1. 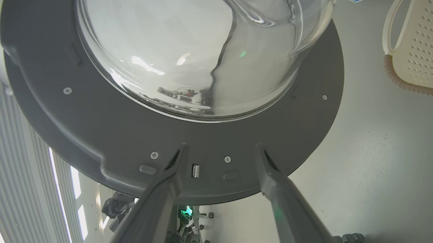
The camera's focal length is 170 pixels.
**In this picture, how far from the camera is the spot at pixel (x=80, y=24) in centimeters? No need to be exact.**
It's 14 centimeters away.

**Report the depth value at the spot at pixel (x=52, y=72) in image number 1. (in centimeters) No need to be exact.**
It's 14 centimeters away.

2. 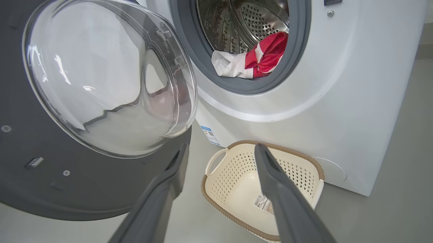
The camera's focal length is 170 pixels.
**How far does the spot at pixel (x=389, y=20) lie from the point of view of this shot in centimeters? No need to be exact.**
Somewhere near 17 centimeters.

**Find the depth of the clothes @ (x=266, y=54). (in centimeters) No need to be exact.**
About 39 centimeters.

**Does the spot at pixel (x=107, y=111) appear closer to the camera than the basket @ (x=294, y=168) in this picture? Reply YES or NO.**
YES

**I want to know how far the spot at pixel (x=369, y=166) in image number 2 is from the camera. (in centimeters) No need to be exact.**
Estimated at 32 centimeters.

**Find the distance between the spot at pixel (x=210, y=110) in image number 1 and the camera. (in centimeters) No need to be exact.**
17 centimeters from the camera.

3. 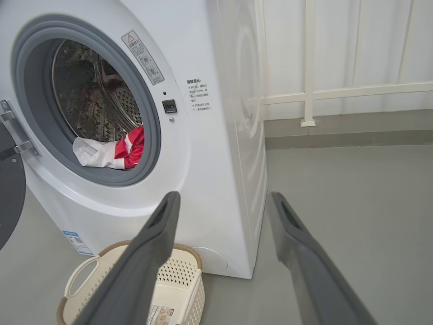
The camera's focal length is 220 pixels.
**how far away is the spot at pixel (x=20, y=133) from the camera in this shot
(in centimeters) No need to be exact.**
It's about 49 centimeters away.

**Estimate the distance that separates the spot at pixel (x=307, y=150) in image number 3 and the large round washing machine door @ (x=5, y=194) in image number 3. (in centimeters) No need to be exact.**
It's about 110 centimeters.

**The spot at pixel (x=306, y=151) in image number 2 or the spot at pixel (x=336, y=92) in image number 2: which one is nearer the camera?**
The spot at pixel (x=336, y=92) in image number 2.

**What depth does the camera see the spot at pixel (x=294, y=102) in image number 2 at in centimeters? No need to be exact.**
Looks like 35 centimeters.

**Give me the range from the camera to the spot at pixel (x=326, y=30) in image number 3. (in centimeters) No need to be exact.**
Depth: 102 centimeters.

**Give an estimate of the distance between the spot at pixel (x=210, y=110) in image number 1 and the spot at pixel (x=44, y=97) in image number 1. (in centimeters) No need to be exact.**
Close to 14 centimeters.

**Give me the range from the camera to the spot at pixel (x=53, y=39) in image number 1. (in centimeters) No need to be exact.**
Close to 14 centimeters.

